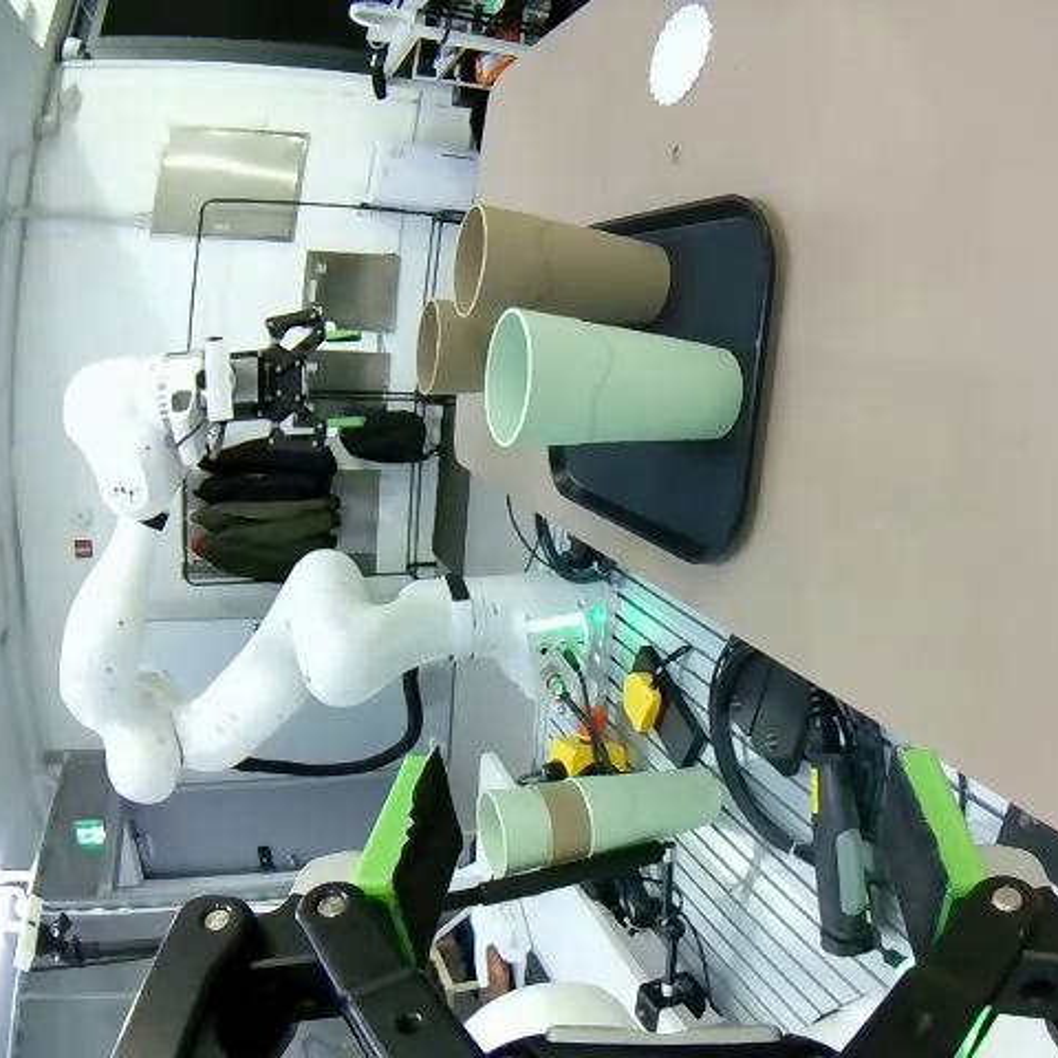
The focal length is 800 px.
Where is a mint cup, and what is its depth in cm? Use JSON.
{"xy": [613, 382], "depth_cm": 47.8}
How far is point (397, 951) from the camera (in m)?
0.089
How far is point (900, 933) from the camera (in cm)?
58.0
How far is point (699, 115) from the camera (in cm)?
56.8
